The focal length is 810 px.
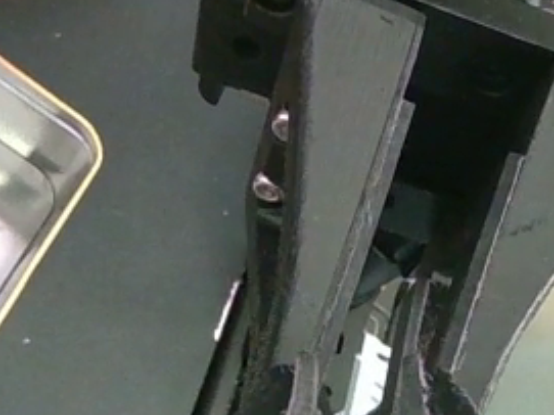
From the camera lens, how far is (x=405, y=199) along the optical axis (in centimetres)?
17.1

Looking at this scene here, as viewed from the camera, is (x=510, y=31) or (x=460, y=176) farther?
(x=460, y=176)

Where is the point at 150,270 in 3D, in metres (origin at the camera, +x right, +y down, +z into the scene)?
(-0.069, 0.034, 0.459)

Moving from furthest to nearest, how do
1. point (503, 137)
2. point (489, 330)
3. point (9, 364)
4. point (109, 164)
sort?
point (109, 164)
point (9, 364)
point (503, 137)
point (489, 330)

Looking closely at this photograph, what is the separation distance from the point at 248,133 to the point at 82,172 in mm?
175

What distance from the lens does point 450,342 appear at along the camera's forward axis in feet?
0.39

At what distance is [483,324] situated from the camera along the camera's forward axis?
118 mm

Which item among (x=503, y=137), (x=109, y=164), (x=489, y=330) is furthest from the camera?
(x=109, y=164)

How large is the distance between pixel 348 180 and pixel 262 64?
51 millimetres

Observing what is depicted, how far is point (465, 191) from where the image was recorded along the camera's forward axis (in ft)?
0.55

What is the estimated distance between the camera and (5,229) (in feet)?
1.35

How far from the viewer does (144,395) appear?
0.42m

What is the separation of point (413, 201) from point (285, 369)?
3.45 inches

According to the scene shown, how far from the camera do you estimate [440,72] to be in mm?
140

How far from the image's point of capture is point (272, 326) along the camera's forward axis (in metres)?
0.12

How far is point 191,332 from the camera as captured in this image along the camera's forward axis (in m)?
0.46

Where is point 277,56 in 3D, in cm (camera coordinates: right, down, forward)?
(0.0, -3.0, 15.9)

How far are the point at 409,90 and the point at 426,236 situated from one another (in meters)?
0.04

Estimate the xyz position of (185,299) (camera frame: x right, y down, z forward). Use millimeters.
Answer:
(-50, 51, 464)

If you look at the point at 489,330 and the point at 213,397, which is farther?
the point at 213,397

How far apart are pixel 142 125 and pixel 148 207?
58 millimetres

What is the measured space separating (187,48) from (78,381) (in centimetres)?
25.4

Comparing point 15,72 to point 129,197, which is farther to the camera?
point 129,197
